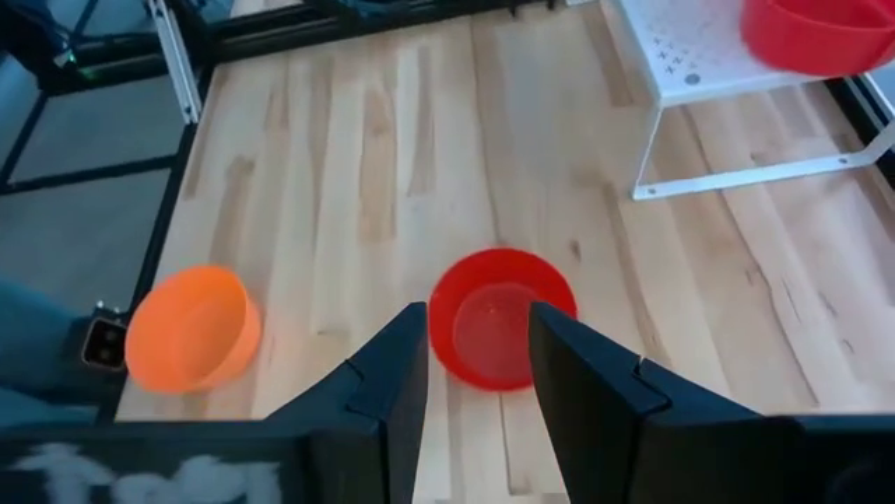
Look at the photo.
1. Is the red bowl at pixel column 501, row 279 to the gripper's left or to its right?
right
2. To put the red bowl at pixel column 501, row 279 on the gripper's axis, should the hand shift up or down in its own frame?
down
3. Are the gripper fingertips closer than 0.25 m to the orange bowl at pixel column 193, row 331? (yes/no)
no
